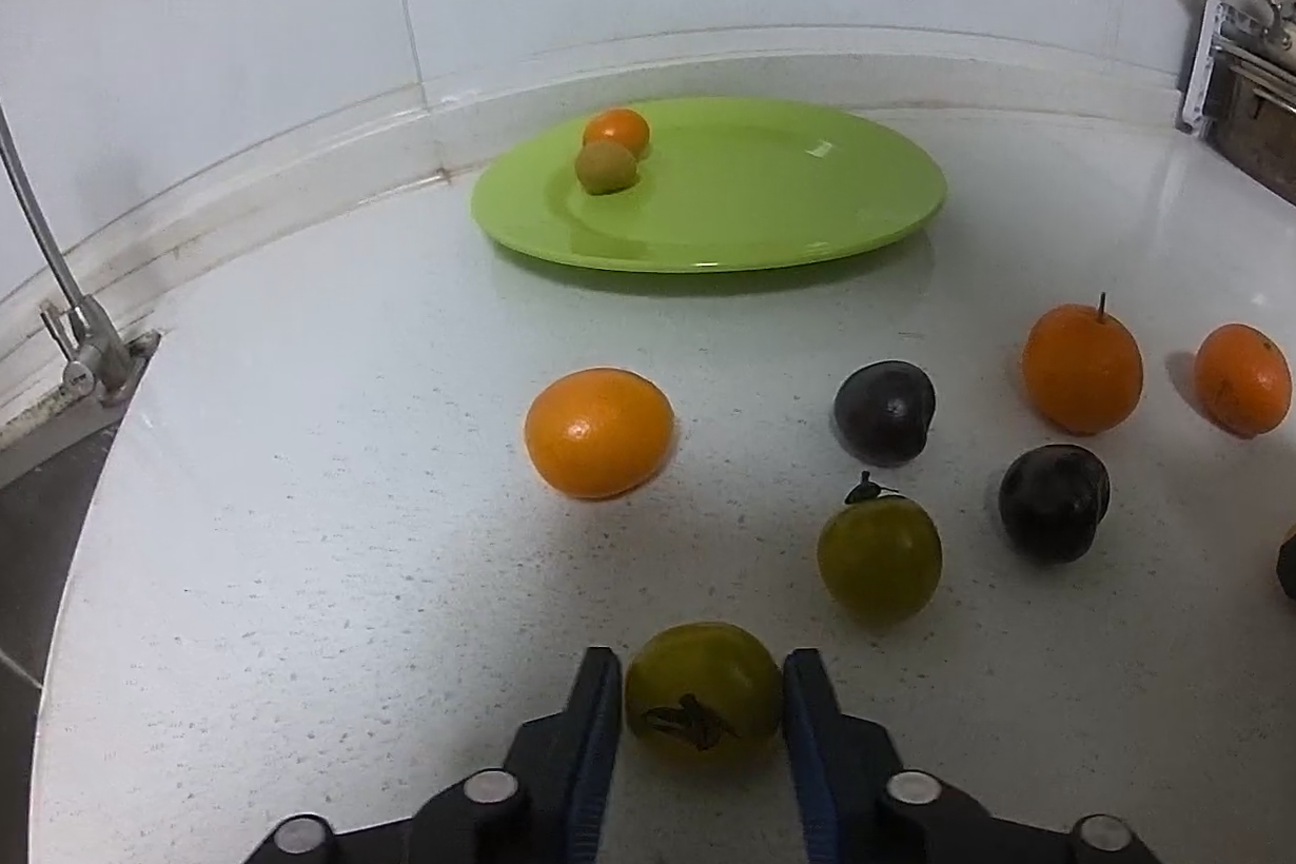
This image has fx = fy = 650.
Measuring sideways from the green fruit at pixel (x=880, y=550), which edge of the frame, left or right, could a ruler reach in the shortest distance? Right.
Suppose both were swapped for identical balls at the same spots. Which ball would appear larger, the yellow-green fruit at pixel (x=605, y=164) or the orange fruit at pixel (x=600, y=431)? The orange fruit.
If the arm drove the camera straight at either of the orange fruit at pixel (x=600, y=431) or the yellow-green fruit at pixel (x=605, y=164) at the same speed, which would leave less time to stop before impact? The orange fruit.
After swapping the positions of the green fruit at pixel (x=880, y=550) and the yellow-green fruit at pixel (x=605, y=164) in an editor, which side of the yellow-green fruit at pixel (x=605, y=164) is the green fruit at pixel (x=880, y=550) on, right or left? Left.
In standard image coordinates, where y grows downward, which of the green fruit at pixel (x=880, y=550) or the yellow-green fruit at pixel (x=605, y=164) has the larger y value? The green fruit.
